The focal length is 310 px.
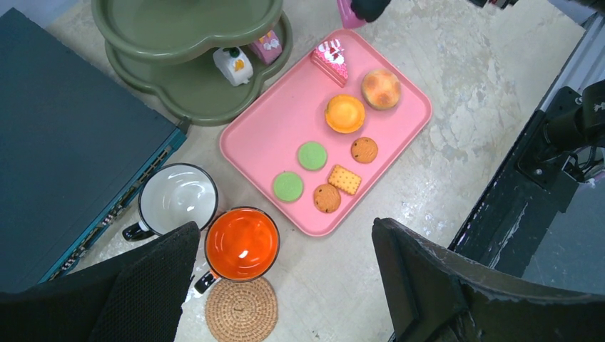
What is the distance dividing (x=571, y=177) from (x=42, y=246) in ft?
2.622

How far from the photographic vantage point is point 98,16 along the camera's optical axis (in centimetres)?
32.6

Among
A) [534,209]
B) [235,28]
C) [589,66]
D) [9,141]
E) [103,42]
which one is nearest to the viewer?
[235,28]

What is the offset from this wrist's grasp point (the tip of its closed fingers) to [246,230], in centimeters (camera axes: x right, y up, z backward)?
(-7.1, -4.9, -25.1)

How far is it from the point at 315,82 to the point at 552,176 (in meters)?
0.431

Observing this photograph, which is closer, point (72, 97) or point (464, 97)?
point (72, 97)

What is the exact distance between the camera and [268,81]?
0.496 meters

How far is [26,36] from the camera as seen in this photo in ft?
1.366

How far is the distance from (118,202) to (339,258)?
315mm

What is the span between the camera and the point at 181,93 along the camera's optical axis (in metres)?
0.466

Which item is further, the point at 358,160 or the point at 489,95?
the point at 489,95

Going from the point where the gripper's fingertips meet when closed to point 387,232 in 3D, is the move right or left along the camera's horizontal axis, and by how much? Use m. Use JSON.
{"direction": "right", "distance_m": 0.041}

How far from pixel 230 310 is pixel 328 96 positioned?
0.353 metres

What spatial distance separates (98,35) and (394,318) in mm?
572

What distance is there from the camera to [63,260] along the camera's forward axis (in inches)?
14.59

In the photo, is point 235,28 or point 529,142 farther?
point 529,142

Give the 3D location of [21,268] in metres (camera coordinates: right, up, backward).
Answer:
(-0.341, -0.113, -0.362)

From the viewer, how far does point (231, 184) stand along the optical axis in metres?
0.456

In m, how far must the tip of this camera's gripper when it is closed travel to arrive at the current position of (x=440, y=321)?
0.081

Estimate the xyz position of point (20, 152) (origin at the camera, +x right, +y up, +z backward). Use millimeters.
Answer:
(-366, 28, -387)

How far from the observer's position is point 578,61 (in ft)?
1.902

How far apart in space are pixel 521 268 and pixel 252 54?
54.6 centimetres

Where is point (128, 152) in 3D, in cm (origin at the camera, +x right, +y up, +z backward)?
(-23.7, 2.8, -40.4)

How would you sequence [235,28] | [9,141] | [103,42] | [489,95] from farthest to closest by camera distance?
[489,95] > [103,42] > [9,141] > [235,28]

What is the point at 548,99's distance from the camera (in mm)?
554

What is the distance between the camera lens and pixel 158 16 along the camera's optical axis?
13.84 inches

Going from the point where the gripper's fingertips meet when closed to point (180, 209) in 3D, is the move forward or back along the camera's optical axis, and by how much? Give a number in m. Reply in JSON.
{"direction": "forward", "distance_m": 0.214}
